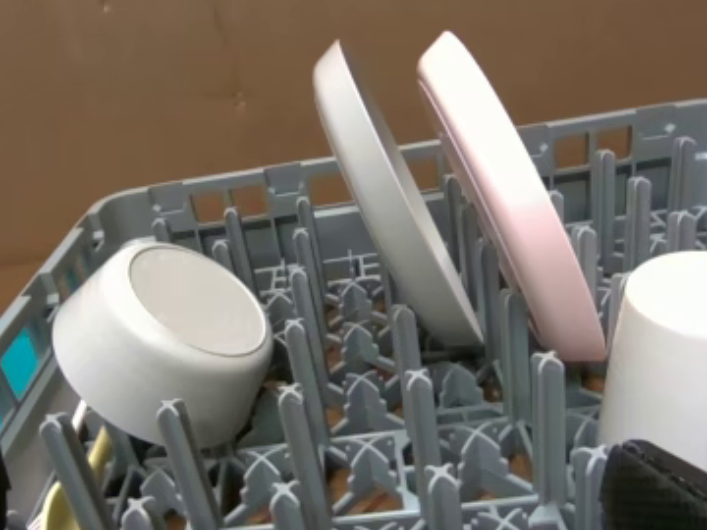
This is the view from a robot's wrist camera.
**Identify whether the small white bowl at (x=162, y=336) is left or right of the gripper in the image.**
left

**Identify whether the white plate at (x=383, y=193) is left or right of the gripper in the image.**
right

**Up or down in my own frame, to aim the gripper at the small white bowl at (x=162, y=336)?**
down

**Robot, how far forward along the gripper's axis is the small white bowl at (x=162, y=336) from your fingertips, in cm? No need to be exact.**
about 18 centimetres

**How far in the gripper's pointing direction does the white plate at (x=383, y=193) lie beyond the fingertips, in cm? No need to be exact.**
about 19 centimetres

